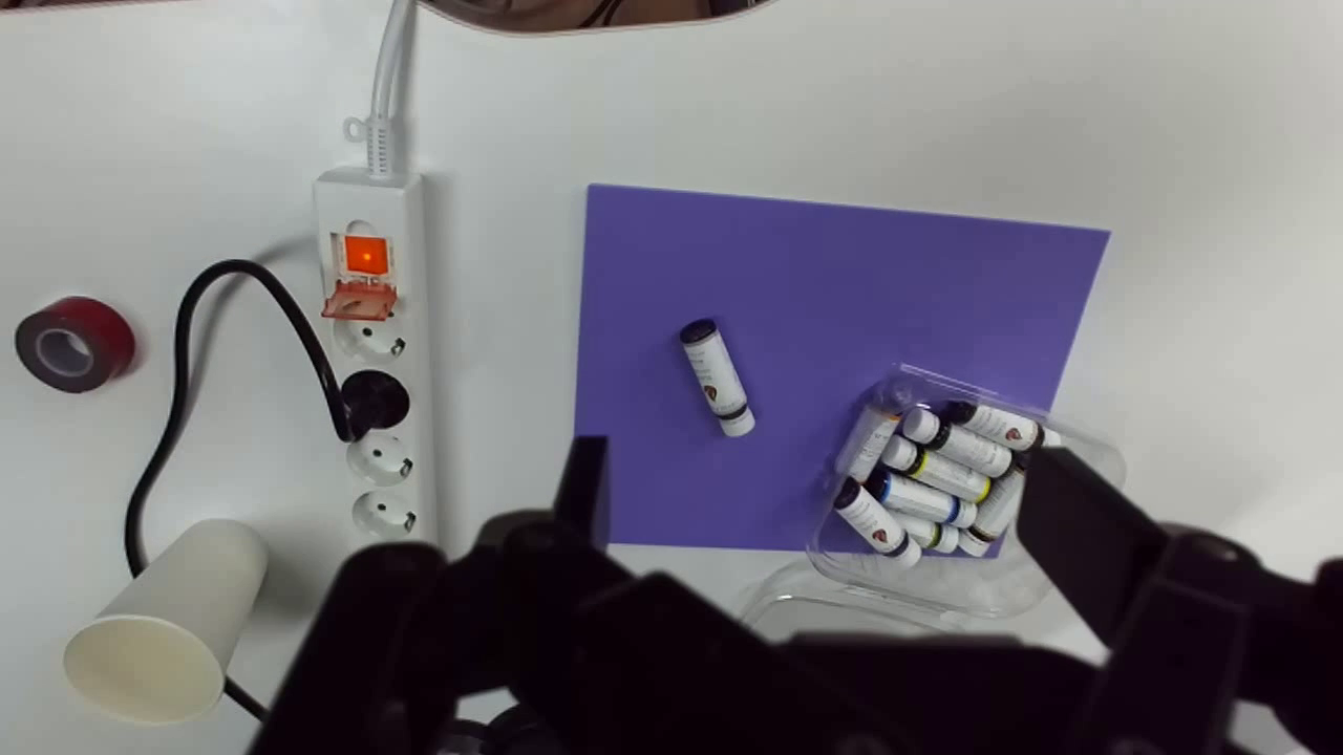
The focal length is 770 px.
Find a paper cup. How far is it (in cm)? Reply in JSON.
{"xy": [173, 619], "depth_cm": 47.7}
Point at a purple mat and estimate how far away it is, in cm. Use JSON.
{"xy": [797, 274], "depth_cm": 48.3}
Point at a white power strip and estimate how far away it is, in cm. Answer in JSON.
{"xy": [378, 358], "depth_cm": 45.3}
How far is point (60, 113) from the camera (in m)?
0.417
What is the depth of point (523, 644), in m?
0.116
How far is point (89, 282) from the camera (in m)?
0.462
